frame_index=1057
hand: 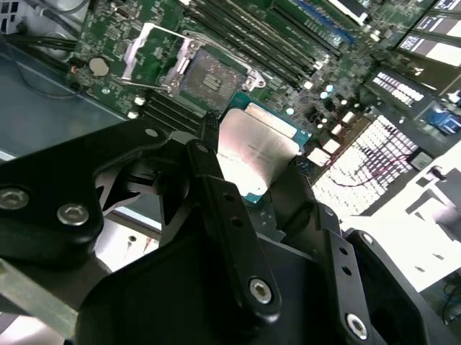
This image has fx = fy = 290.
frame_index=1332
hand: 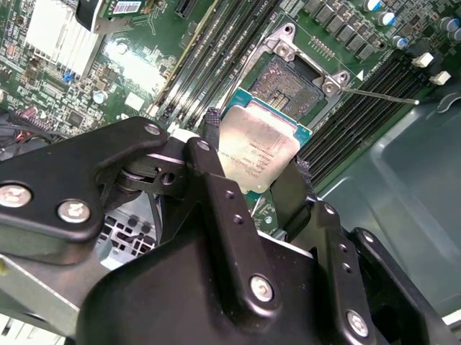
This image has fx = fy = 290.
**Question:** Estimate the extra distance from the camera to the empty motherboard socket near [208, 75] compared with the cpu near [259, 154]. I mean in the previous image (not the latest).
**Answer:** 16.7 centimetres.

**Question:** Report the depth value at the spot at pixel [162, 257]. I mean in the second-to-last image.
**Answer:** 6.8 centimetres.

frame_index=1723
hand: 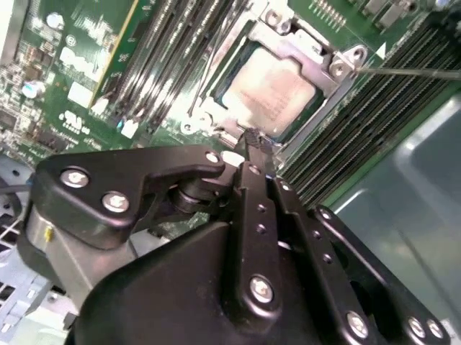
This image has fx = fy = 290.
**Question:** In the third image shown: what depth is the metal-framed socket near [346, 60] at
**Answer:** 15.8 centimetres.

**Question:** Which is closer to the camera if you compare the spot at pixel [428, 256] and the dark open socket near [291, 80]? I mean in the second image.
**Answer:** The spot at pixel [428, 256].

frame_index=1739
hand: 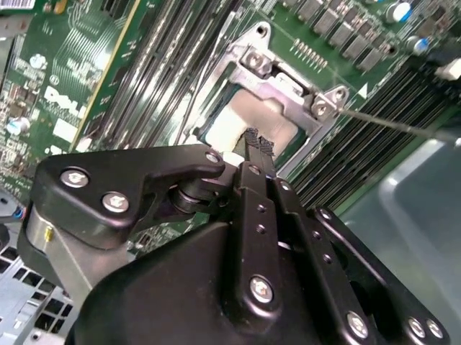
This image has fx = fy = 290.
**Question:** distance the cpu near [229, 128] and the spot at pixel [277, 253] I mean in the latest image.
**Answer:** 10.1 centimetres.

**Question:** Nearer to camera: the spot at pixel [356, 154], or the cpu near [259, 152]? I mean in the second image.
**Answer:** The cpu near [259, 152].

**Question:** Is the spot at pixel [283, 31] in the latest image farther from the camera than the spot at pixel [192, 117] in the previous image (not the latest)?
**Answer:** No.

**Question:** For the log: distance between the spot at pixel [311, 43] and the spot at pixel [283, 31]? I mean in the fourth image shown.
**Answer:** 1.6 centimetres.

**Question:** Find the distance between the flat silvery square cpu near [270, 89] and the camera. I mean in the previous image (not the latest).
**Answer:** 16.4 centimetres.

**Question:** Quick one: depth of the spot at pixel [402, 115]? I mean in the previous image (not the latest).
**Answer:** 17.3 centimetres.

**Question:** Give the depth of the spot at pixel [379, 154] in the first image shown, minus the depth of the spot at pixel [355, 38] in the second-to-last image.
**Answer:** 11.3 centimetres.

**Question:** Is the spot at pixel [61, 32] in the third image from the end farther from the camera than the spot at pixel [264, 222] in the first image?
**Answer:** No.

